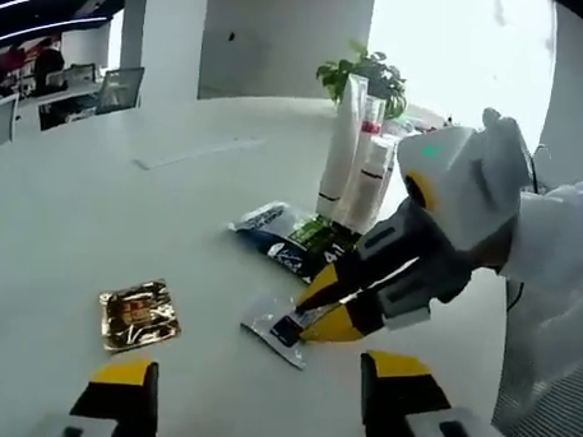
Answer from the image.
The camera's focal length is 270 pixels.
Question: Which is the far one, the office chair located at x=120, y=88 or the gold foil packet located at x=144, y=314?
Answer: office chair

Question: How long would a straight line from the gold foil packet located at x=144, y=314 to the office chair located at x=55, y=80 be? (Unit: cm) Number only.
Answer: 366

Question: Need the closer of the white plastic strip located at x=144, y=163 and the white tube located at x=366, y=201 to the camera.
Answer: white tube

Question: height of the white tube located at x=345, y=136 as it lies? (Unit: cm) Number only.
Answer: 17

